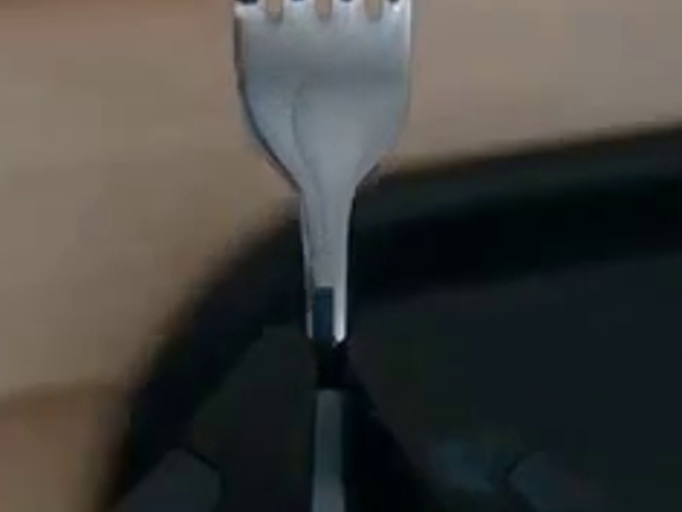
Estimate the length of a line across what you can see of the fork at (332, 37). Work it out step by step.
True size ≈ 2.0 cm
Opposite edges: (235, 37), (408, 37)
Size in the image = 408 - 235 = 173 px
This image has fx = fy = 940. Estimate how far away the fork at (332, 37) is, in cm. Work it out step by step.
Depth = focal length × true size / size in the image = 940 × 2.0 / 173 = 10.9 cm
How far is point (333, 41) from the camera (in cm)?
11.0
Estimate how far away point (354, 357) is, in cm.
9.5
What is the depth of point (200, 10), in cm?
17.6
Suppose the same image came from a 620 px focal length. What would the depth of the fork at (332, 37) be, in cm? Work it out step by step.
Depth = focal length × true size / size in the image = 620 × 2.0 / 173 = 7.2 cm
